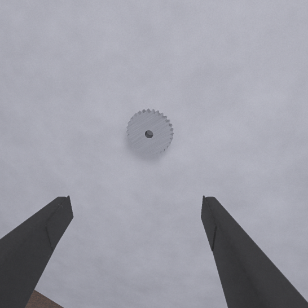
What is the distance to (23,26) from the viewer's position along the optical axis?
179 mm

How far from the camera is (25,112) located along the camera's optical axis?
8.87 inches

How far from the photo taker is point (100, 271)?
36.8 centimetres

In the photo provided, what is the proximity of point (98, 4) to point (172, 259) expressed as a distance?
0.34 m

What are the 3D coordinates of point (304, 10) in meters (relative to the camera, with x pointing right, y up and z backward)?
(0.108, 0.103, -0.134)

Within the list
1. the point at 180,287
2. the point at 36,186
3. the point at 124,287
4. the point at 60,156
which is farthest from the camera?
the point at 124,287

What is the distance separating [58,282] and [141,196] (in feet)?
1.16

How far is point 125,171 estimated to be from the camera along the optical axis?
0.780 ft

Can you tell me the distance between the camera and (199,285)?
0.32 metres

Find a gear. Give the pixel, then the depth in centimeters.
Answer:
(152, 124), 19.1 centimeters

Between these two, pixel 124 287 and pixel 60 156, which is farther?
pixel 124 287

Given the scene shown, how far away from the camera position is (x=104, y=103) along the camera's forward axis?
0.20 metres

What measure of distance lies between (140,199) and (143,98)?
0.14m

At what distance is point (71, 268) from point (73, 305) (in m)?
0.17

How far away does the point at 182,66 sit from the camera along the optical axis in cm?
16.7

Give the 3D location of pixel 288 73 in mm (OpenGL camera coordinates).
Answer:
(111, 66, -154)

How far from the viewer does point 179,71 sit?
0.17 meters

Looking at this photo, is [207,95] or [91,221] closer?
[207,95]
